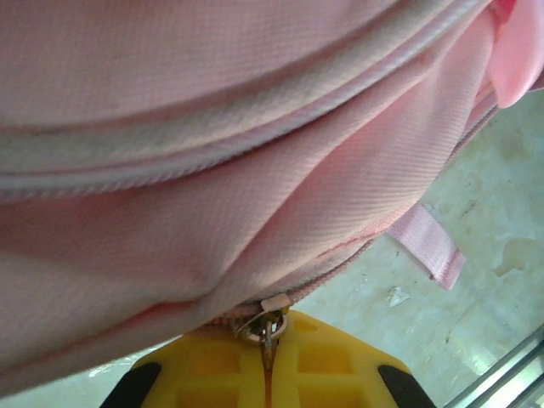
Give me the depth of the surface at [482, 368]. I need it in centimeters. roughly 24.9 cm
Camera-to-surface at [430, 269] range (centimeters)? roughly 21.5 cm
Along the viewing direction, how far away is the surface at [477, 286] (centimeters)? roughly 23.5 cm
